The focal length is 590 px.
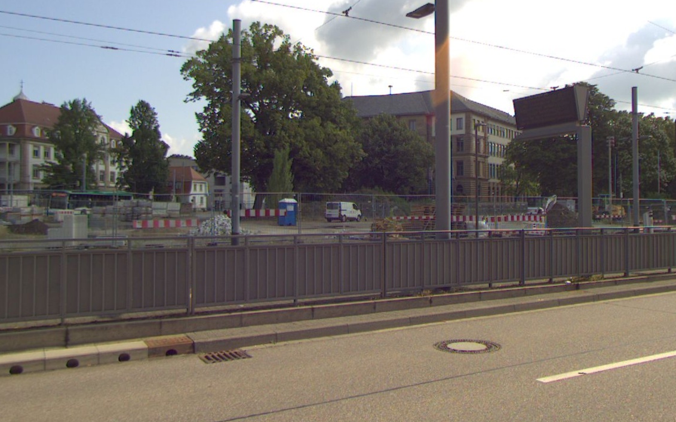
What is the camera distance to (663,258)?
12184 mm

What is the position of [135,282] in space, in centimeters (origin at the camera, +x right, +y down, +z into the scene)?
(-240, 82, 715)

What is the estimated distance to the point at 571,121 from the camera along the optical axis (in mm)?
12654

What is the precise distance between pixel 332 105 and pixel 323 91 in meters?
8.23

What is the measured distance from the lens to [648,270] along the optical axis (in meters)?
11.7

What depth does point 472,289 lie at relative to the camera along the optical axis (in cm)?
948

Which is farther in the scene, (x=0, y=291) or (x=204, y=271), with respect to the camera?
(x=204, y=271)

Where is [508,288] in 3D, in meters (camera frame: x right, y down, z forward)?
(2.90, 1.27, 9.92)

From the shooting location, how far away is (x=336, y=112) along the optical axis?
2838 inches

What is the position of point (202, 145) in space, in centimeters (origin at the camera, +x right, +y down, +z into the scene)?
(-1502, -708, 6608)

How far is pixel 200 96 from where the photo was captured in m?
63.7

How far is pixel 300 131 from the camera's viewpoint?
62.1m

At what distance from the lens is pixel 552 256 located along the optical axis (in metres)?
10.6

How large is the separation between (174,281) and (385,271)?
309cm

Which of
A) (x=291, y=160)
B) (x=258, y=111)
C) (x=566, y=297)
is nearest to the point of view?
(x=566, y=297)

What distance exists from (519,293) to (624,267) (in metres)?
3.14

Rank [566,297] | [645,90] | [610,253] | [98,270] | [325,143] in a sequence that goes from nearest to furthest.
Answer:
[98,270] → [566,297] → [610,253] → [645,90] → [325,143]

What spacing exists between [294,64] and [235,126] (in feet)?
42.2

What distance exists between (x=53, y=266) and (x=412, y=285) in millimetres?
5043

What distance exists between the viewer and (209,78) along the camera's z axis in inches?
2348

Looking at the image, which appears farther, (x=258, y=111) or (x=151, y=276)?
(x=258, y=111)

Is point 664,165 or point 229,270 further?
point 664,165

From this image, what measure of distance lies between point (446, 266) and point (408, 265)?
74cm
